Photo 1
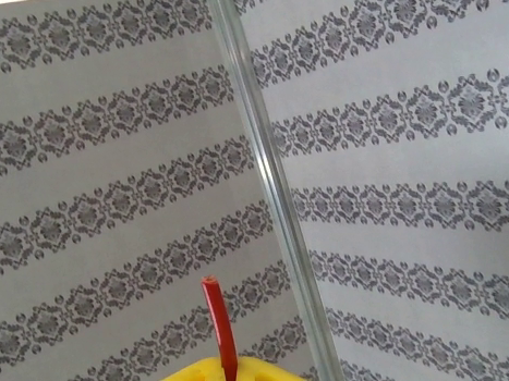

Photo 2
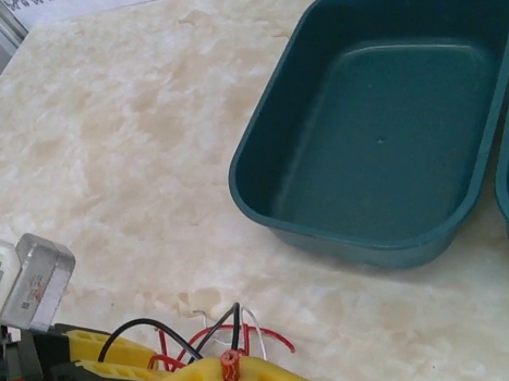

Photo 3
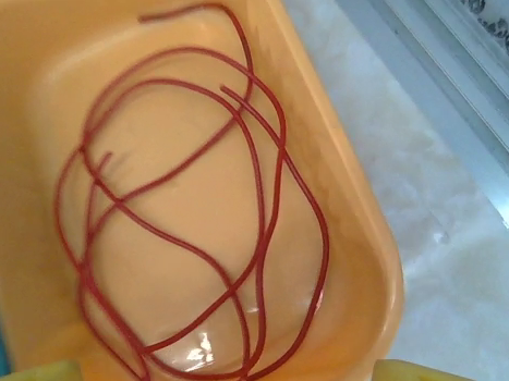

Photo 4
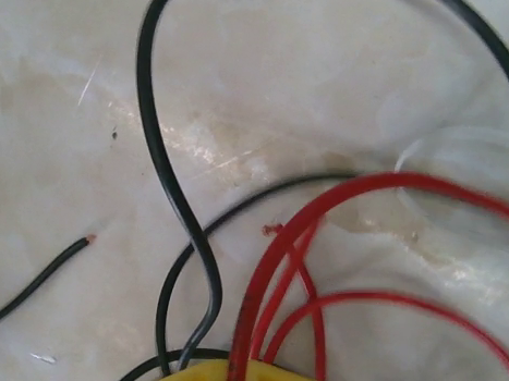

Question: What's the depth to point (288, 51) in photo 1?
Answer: It's 750 millimetres away.

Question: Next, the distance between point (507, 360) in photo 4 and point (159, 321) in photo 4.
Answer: Roughly 106 millimetres.

